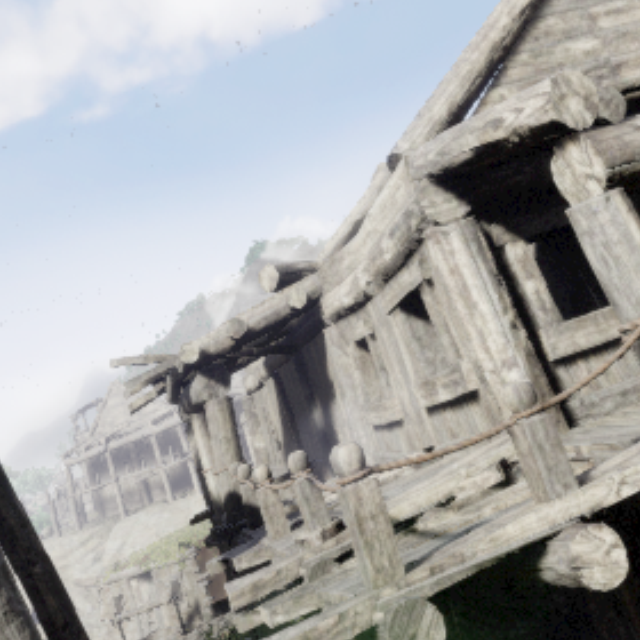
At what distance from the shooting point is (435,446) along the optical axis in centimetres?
868

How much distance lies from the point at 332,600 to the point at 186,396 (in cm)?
807

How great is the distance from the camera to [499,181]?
7.38 meters

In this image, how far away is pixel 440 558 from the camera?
3.93 metres

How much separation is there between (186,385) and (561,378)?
7.78m

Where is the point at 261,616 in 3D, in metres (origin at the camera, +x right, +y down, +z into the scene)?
(-0.42, 2.18, 5.45)

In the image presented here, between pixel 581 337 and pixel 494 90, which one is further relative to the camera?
pixel 494 90

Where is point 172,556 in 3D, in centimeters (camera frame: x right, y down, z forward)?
(-544, 879, 2750)

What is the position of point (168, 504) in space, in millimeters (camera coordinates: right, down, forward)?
(-9311, 11341, 45606)

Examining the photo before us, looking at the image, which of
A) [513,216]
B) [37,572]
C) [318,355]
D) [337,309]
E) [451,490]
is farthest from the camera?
[318,355]

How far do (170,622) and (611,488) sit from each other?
90.5 ft

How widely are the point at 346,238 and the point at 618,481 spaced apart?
44.0 feet

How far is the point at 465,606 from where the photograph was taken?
9209 mm

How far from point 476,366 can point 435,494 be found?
158 cm

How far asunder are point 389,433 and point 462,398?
107 inches

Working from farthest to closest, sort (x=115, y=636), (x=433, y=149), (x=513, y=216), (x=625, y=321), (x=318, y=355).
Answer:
(x=115, y=636), (x=318, y=355), (x=513, y=216), (x=433, y=149), (x=625, y=321)

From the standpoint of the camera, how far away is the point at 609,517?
16.6 ft

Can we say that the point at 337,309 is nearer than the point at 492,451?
No

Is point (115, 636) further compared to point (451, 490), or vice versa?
point (115, 636)

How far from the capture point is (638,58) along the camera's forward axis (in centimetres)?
867

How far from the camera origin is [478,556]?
3.88 metres

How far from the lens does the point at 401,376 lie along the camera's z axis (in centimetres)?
927

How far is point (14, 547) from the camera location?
30.7 feet
